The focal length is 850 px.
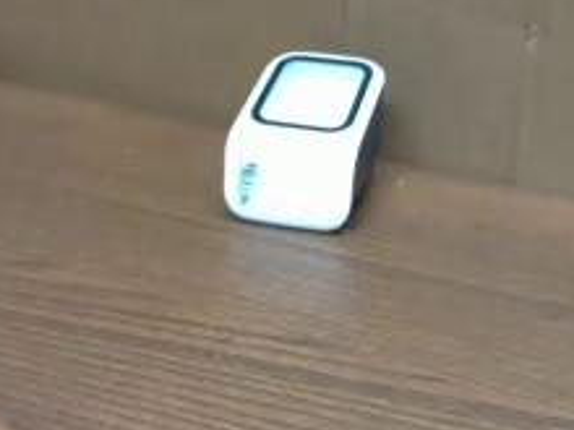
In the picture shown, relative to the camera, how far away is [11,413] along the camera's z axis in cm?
40.8

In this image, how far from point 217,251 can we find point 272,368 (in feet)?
0.432

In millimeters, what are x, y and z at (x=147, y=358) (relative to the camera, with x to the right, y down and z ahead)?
(-69, 73, 444)

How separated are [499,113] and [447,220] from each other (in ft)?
0.337

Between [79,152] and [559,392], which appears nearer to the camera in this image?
[559,392]

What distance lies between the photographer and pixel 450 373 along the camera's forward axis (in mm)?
425

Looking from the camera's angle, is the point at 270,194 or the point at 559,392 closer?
the point at 559,392

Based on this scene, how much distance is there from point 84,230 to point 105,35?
0.943 feet

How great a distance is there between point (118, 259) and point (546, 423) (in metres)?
0.279

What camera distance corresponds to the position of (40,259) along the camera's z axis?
54.0cm

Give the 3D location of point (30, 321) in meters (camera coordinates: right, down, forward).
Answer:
(-0.137, 0.057, 0.476)

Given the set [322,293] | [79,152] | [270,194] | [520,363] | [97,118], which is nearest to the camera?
[520,363]

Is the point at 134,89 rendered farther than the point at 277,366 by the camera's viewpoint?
Yes

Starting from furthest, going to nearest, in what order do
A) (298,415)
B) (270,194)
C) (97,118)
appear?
(97,118)
(270,194)
(298,415)

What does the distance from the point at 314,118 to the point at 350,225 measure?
77 millimetres

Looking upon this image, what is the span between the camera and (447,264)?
0.526 m

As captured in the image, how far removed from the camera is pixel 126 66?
31.61 inches

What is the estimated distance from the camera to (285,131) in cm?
56.4

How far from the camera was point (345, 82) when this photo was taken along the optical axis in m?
0.598

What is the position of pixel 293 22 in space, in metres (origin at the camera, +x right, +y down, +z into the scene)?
(0.007, -0.157, 0.689)

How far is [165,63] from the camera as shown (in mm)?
777

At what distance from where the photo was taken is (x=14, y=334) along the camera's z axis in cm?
46.6

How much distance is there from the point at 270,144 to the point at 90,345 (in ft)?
0.587
